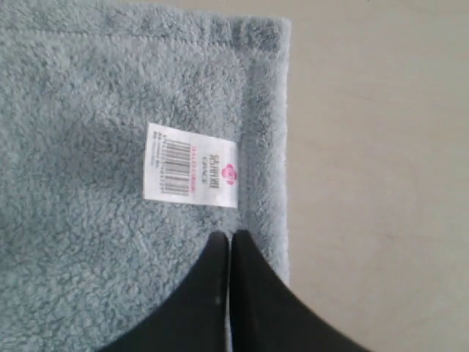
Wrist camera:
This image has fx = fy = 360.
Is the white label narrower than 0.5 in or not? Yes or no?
no
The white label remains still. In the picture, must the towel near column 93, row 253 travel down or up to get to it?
up
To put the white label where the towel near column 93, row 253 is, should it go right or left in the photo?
left
